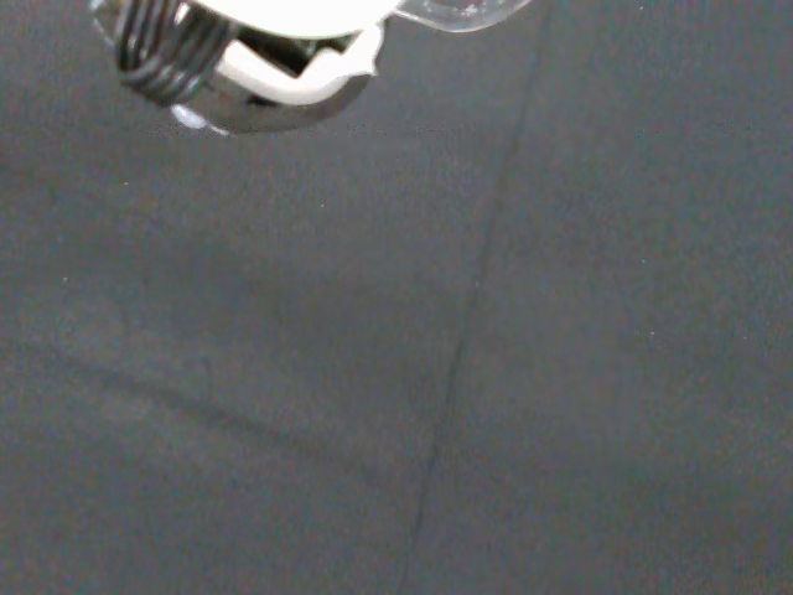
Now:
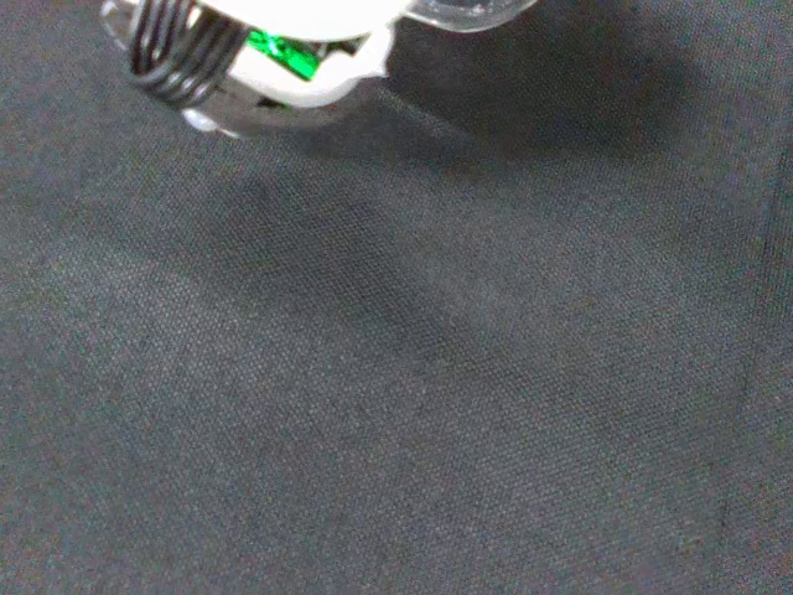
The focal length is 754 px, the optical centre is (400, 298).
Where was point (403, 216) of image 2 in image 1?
[275, 373]
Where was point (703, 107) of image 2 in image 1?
[423, 318]
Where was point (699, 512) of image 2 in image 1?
[407, 514]
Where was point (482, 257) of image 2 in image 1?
[313, 394]
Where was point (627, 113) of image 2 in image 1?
[387, 321]
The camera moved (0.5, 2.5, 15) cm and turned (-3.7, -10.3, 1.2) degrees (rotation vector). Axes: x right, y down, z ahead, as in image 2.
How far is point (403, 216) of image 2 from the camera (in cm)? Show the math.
Match in image 1: (275, 373)
Lens distortion: small
Without the rotation = (275, 373) rotated by (3.7, 10.3, -1.2) degrees = (413, 324)
Shift in y = 324 - 216 = 108 px
Pixels from centre = 324 - 298 = 26 px
Depth = (focal length * move down - pixels from centre * move ahead) / shift = (754 * 2.5 - 26 * 15) / 108 = (1885 - 390) / 108 = 1495 / 108 = 13.8 cm
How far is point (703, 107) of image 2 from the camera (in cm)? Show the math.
Match in image 1: (423, 318)
Lens distortion: small
Without the rotation = (423, 318) rotated by (3.7, 10.3, -1.2) degrees = (561, 267)
Shift in y = 267 - 107 = 160 px
Pixels from centre = 267 - 298 = -31 px
Depth = (focal length * move down - pixels from centre * move ahead) / shift = (754 * 2.5 - (-31) * 15) / 160 = (1885 - (-465)) / 160 = 2350 / 160 = 14.7 cm
